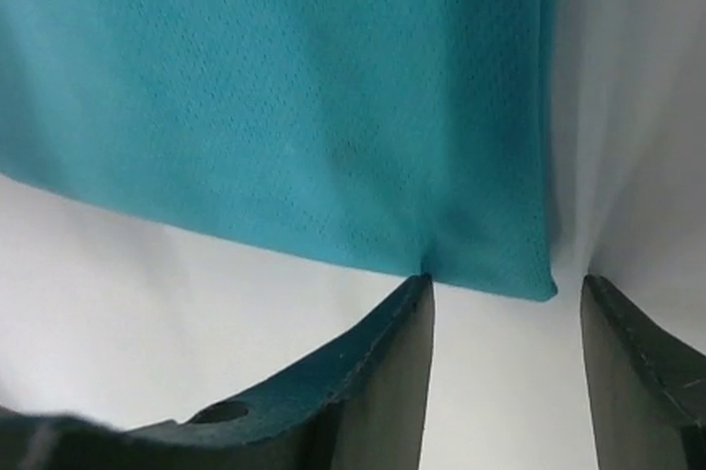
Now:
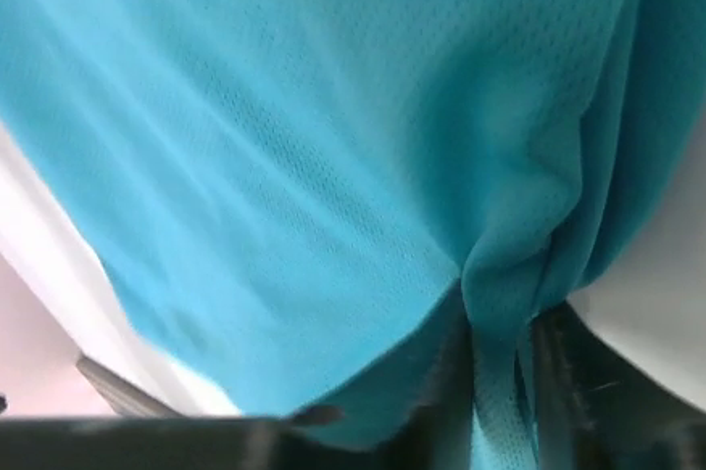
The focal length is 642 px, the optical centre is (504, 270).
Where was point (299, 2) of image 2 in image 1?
out of view
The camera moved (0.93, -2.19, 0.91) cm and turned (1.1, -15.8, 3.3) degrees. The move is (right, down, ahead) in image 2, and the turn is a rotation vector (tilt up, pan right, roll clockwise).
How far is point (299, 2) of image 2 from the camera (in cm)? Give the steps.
Match in image 1: out of view, so can't triangulate
Depth ≈ 13.7 cm
